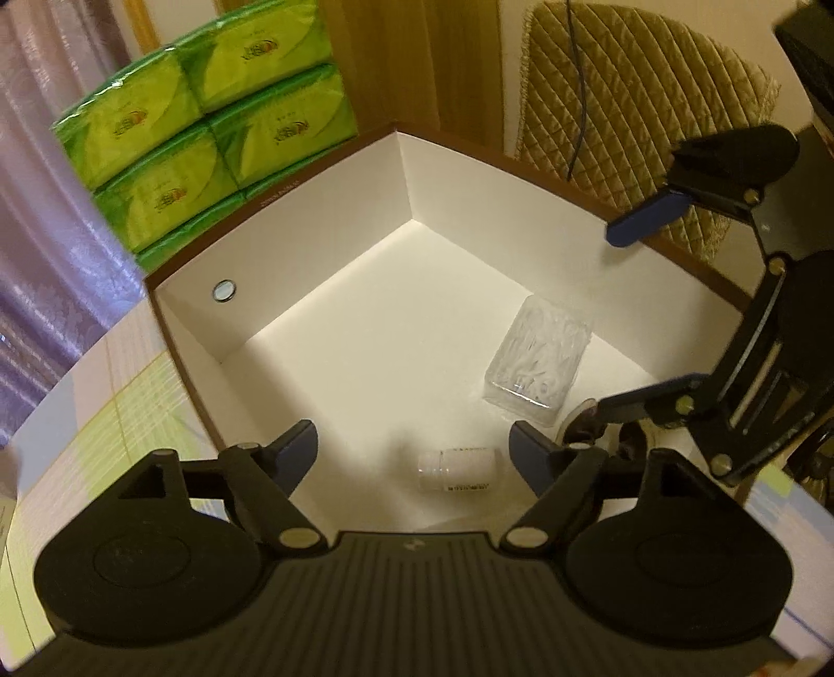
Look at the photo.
> The small white bottle is how far from the camera in centimeters? Roughly is fine. Spell it out.
Twenty-two centimetres
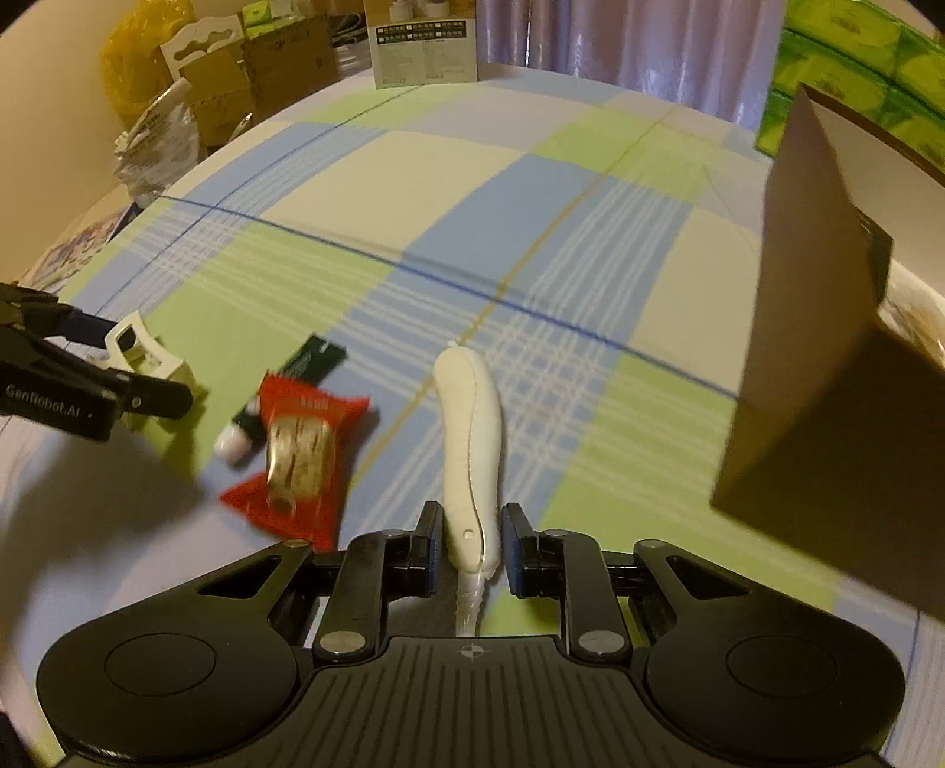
> The white toothbrush is how far from the camera in centimeters? Roughly is fine. Spell it out.
Nineteen centimetres
